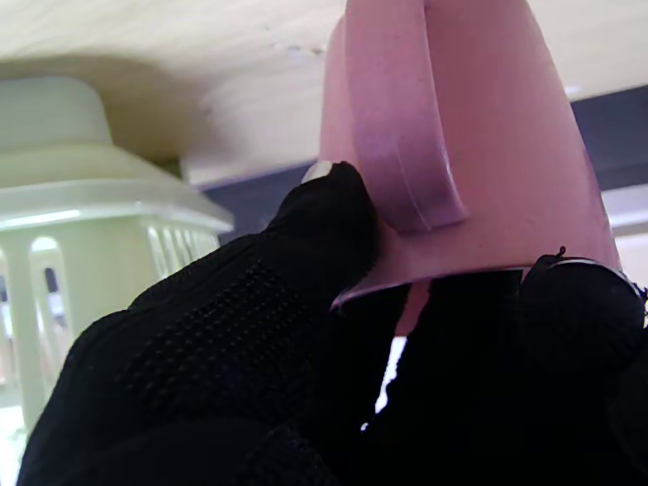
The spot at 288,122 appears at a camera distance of 32.7 cm.
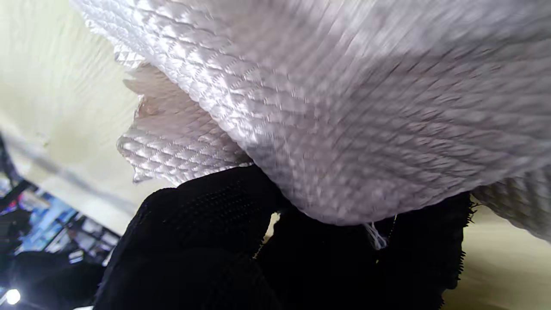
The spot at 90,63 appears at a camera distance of 12.8 cm.
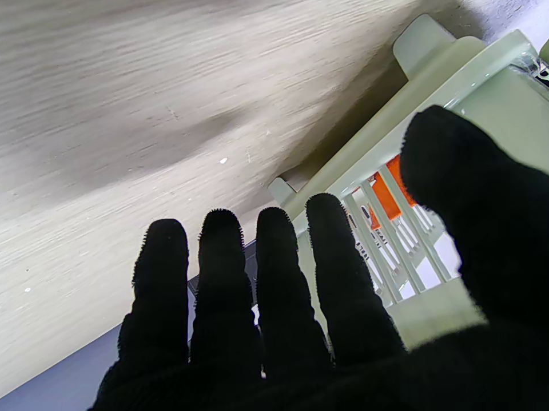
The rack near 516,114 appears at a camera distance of 17.4 cm.
